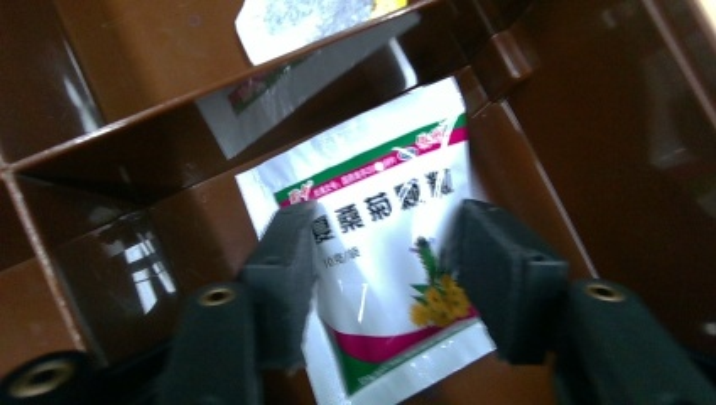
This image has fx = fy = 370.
<question>So how far away from us is point column 259, row 203 in this picture? Answer in a sentence.</question>
<answer>Point column 259, row 203 has a depth from the camera of 10.5 cm.</answer>
<question>What's the distance between point column 522, row 110 and point column 259, row 203? Answer in a sentence.</question>
<answer>Between point column 522, row 110 and point column 259, row 203, the distance is 9.0 cm.</answer>
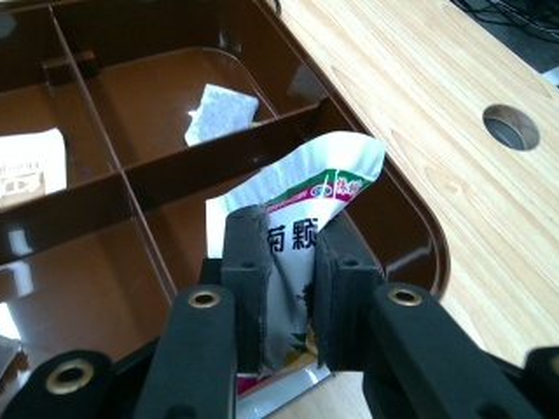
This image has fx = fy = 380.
<question>So how far away from us is point column 60, row 44 in this picture? Answer in a sentence.</question>
<answer>Point column 60, row 44 has a depth from the camera of 24.2 cm.</answer>
<question>What's the distance between point column 351, row 161 and point column 35, row 20? Answer in a sentence.</question>
<answer>Between point column 351, row 161 and point column 35, row 20, the distance is 24.0 cm.</answer>
